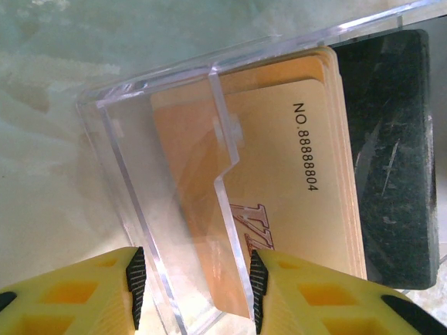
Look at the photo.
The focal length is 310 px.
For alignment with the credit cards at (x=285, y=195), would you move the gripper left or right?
right
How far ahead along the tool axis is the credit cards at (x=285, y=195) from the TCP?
0.7 cm
